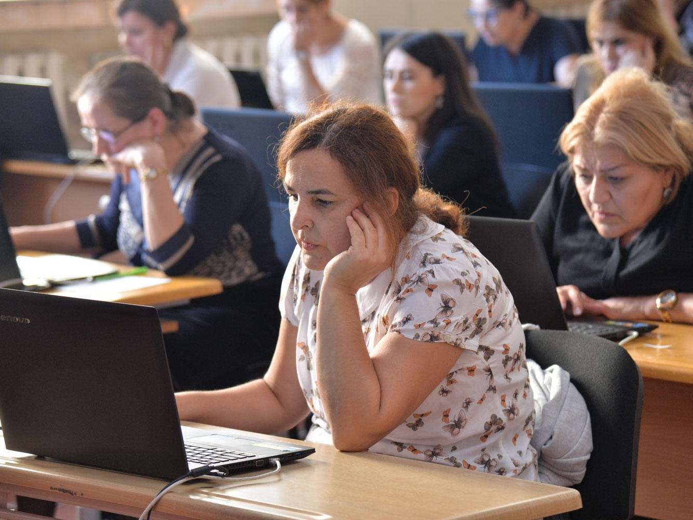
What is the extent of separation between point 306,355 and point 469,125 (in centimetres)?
287

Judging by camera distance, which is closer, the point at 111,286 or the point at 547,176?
the point at 111,286

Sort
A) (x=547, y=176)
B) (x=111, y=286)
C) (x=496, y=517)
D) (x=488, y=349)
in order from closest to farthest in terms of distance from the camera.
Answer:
(x=496, y=517)
(x=488, y=349)
(x=111, y=286)
(x=547, y=176)

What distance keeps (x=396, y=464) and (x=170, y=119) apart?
2.68 meters

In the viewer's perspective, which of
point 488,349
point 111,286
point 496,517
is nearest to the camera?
point 496,517

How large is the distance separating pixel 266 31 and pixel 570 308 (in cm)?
830

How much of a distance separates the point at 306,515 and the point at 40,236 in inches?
141

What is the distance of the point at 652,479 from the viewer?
11.7 ft

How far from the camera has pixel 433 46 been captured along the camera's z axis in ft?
20.0

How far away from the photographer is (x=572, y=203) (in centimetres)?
440

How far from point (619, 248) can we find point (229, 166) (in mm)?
1197

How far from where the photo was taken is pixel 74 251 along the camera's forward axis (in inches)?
220

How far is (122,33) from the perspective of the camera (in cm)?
781

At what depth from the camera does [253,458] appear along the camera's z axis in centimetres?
238

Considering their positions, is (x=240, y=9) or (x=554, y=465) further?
(x=240, y=9)

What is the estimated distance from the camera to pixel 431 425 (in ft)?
8.93

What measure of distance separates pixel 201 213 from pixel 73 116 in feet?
18.0

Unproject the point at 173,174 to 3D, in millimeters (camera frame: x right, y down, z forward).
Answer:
(-450, -222, 4981)

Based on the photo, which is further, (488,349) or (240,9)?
(240,9)

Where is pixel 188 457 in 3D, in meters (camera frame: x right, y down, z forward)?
(-0.20, 0.25, 2.42)

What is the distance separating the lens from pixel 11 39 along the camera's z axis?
971 cm

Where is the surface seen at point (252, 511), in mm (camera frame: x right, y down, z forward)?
(-103, 274, 2080)

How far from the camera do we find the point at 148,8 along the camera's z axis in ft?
24.6
